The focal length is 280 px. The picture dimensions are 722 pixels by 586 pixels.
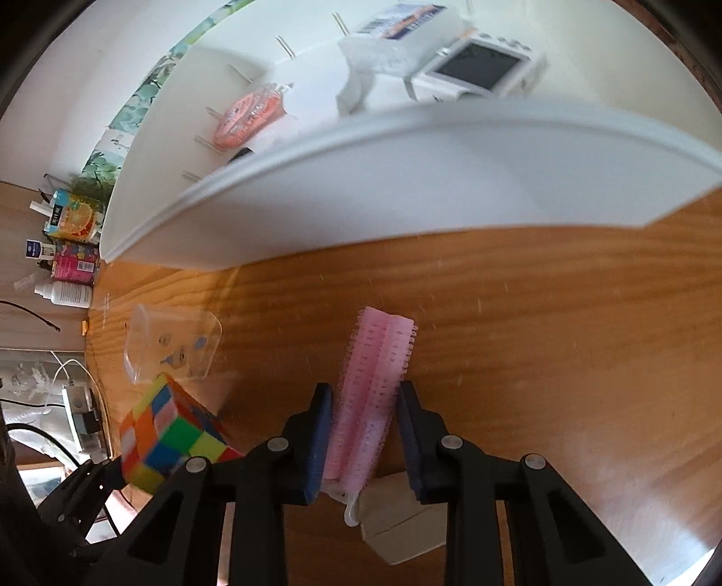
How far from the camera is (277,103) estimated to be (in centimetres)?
15.2

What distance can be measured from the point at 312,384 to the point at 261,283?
6.9 centimetres

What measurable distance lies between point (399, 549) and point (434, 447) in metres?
0.066

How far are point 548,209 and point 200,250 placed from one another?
0.161 meters

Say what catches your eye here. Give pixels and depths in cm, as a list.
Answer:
- pink roller (375, 397): 10.8 cm

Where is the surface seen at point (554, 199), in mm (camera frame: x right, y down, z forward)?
(69, -43, 78)

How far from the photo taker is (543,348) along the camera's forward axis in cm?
10.7

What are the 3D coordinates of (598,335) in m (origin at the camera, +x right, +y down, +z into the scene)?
(0.109, 0.008, 0.097)

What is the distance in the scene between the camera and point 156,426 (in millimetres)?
100

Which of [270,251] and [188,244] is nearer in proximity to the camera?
[188,244]

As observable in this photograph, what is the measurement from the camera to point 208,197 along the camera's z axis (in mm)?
69

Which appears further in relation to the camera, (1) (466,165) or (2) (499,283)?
(2) (499,283)

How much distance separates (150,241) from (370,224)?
0.099m

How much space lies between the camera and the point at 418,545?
9.1 cm

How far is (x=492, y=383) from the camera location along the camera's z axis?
114mm

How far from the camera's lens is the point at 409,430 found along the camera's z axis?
0.089 m

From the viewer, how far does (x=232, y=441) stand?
0.162 metres

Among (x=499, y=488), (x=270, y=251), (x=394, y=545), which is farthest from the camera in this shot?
(x=270, y=251)
